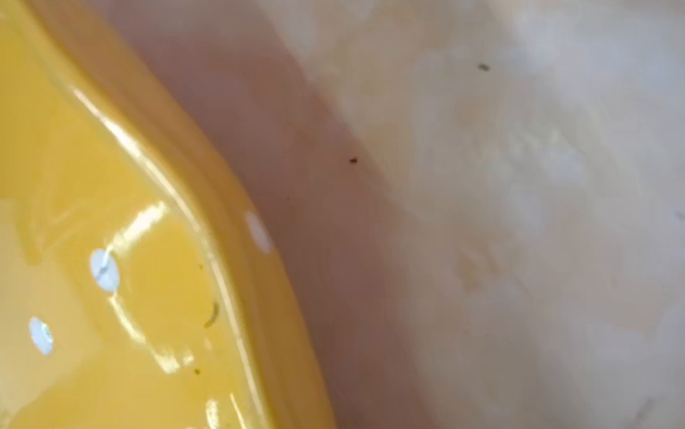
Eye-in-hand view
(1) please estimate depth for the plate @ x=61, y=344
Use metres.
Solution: 0.139
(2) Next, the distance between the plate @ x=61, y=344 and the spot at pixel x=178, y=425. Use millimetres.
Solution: 44
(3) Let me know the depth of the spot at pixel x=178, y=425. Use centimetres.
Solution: 12.1
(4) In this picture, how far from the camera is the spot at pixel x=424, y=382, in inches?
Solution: 4.0
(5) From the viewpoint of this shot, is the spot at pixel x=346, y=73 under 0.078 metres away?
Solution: Nope.
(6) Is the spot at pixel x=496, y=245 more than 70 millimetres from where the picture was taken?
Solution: Yep.
